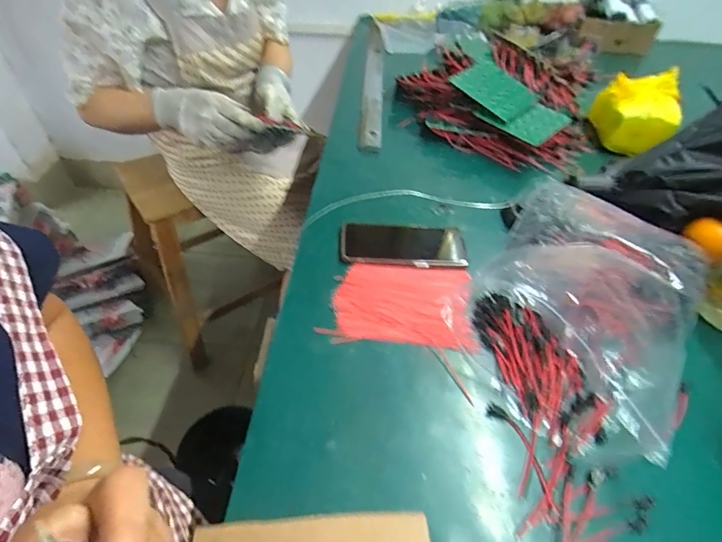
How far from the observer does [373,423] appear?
0.363 m

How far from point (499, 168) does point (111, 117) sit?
0.697 m

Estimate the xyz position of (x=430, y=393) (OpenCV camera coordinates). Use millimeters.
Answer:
(68, 120, 391)

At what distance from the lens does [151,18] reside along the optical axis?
656 mm

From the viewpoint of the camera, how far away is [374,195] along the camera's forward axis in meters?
0.580

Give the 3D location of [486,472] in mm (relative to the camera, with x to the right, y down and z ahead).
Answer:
(107, 172, 341)

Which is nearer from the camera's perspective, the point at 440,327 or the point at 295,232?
the point at 440,327

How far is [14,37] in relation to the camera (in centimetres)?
133.9

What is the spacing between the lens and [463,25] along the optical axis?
111.6 cm

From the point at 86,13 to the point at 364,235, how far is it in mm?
571

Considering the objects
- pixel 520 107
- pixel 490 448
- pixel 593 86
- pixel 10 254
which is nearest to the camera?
pixel 10 254

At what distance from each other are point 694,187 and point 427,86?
0.486m

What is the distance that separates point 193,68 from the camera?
2.375 feet

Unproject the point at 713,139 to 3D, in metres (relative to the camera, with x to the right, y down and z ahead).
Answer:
(0.464, -0.173, 0.527)

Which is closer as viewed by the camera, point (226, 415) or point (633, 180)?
point (633, 180)

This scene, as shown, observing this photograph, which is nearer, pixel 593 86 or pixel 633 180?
pixel 633 180

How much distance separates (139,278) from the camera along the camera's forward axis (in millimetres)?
1244

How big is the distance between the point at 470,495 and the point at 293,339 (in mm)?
215

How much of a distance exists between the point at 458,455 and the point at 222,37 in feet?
2.635

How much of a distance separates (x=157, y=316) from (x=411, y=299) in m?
1.043

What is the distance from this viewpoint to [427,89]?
80.7 cm

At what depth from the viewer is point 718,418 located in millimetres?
384

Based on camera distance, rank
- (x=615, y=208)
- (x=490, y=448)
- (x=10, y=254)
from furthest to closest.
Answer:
(x=615, y=208) → (x=490, y=448) → (x=10, y=254)
